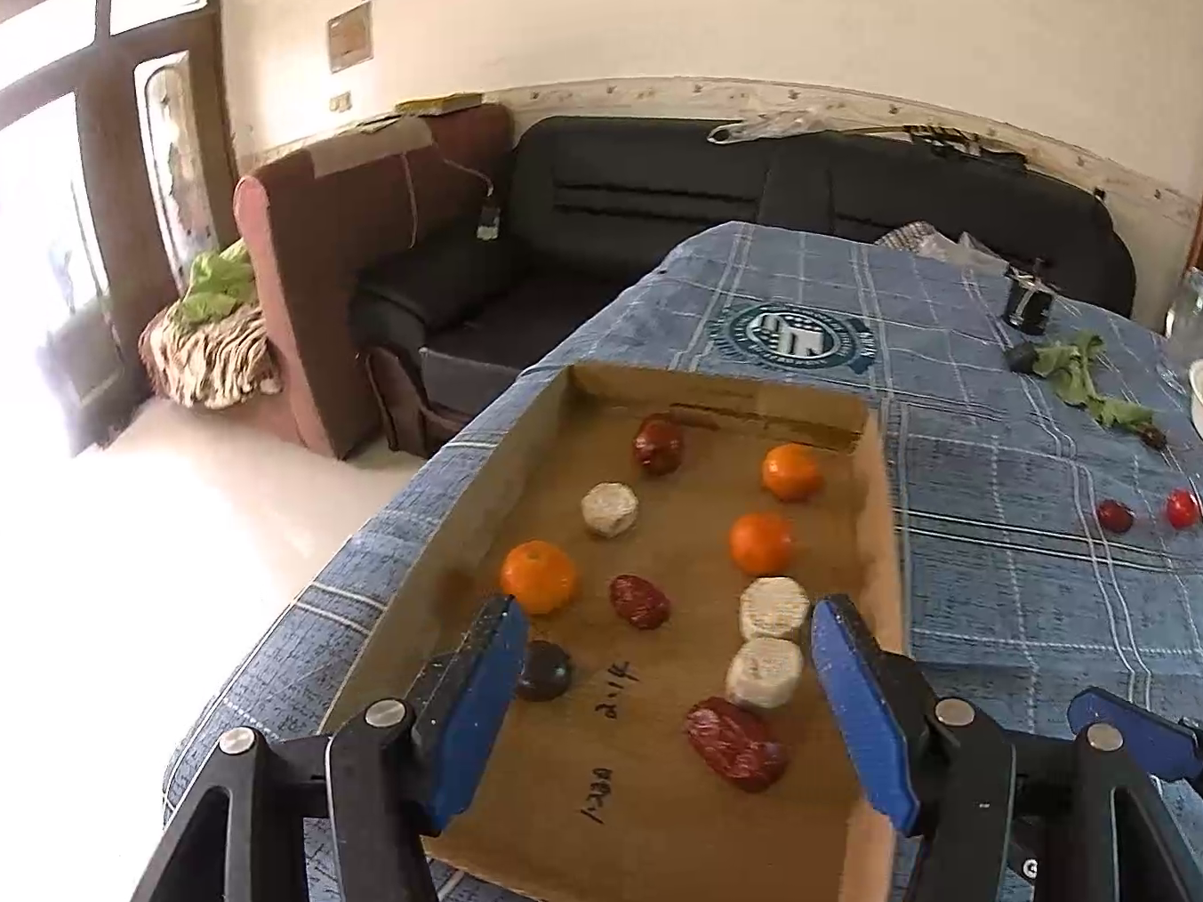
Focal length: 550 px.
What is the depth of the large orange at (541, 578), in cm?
25.0
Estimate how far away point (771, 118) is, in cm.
125.3
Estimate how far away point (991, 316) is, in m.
0.550
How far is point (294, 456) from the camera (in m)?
1.496
